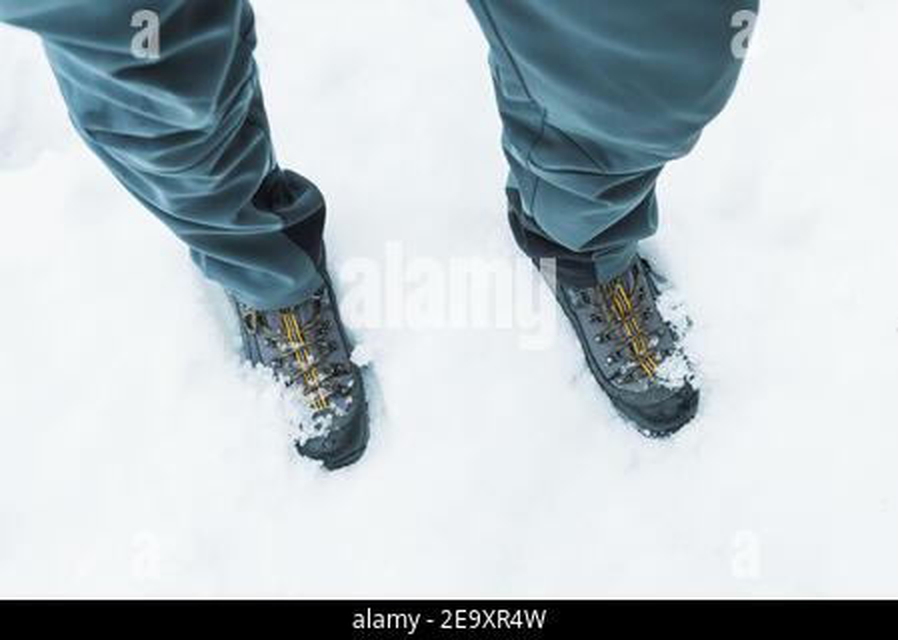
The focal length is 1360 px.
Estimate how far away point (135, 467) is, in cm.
147.0
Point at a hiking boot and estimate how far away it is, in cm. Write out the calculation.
Pixel: (313, 373)
Edges: (283, 309), (355, 461)
Apparent size = sqrt((355 - 283)**2 + (461 - 309)**2) = 168 px
Physical size ~ 18.0 cm
Distance from the camera = focal length * physical size / apparent size = 1360 * 18.0 / 168 = 145.7 cm
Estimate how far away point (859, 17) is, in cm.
156.6
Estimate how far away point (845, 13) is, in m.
1.568
